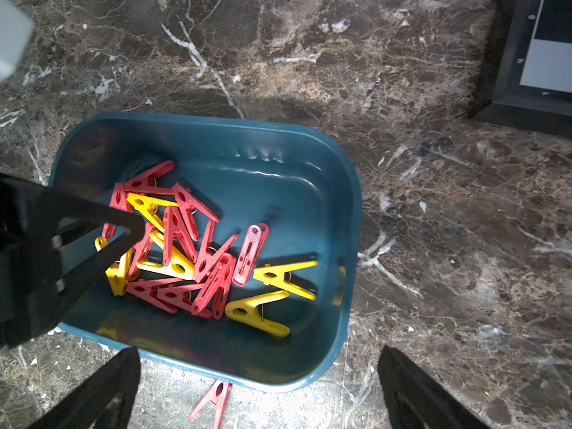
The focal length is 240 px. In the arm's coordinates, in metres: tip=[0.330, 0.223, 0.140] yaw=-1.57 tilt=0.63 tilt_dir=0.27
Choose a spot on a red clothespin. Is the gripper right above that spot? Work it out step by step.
Red clothespin: at (257, 233)
Spot straight below the gripper: (285, 301)
Offset right in the image ≈ -0.022 m
Offset up in the image ≈ 0.056 m
Image right, in the arm's axes = (cos(yaw), sin(yaw)) = (cos(-1.57), sin(-1.57)) = (0.001, -1.000)
Image up, in the arm's axes = (-sin(yaw), cos(yaw)) = (1.000, 0.001)
Move = offset right · image right + offset up · image up = -0.022 · (0.001, -1.000) + 0.056 · (1.000, 0.001) = (0.056, 0.022) m
New position = tip + move = (0.330, 0.223) + (0.056, 0.022) = (0.386, 0.245) m
Distance to move = √(0.056² + 0.022²) = 0.060 m
Lined up (within 0.02 m)? 0.060 ≥ 0.02, so no
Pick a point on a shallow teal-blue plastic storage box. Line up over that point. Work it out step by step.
Shallow teal-blue plastic storage box: at (271, 173)
Spot straight below the gripper: (285, 301)
Offset right in the image ≈ -0.011 m
Offset up in the image ≈ 0.109 m
Image right, in the arm's axes = (cos(yaw), sin(yaw)) = (cos(-1.57), sin(-1.57)) = (0.001, -1.000)
Image up, in the arm's axes = (-sin(yaw), cos(yaw)) = (1.000, 0.001)
Move = offset right · image right + offset up · image up = -0.011 · (0.001, -1.000) + 0.109 · (1.000, 0.001) = (0.109, 0.011) m
New position = tip + move = (0.330, 0.223) + (0.109, 0.011) = (0.439, 0.234) m
Distance to move = √(0.109² + 0.011²) = 0.110 m
Already lined up (within 0.02 m)? 0.110 ≥ 0.02, so no
